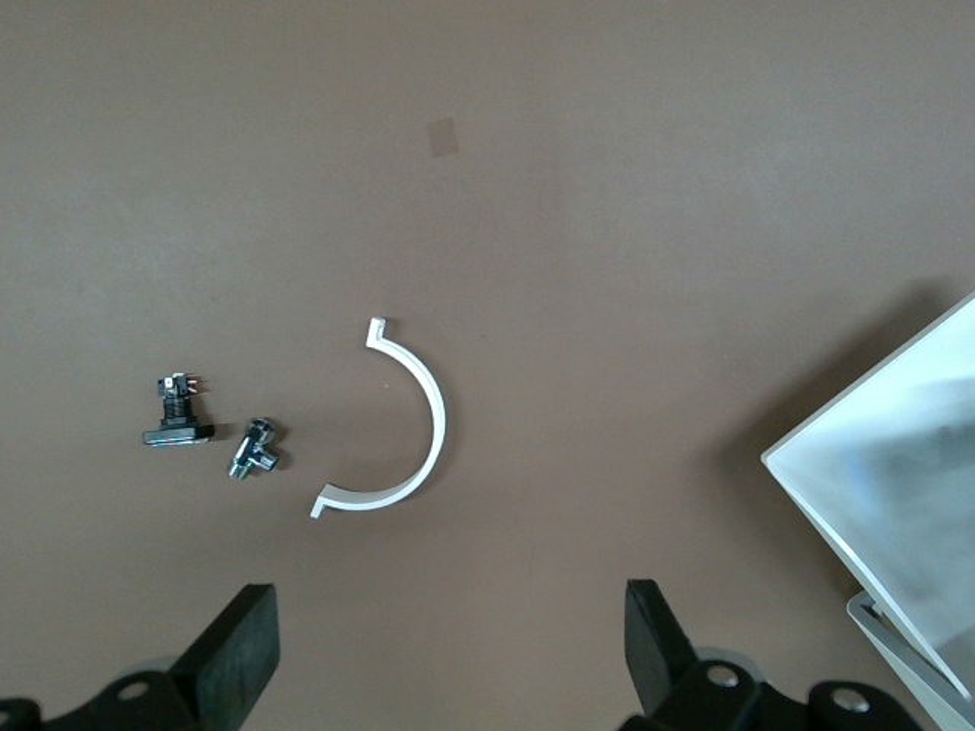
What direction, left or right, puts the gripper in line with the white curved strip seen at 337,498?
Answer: left
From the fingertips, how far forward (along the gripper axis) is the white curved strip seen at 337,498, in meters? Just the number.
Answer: 0.378
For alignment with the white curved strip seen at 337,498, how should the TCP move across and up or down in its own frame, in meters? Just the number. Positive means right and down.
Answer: -0.134, 0.089
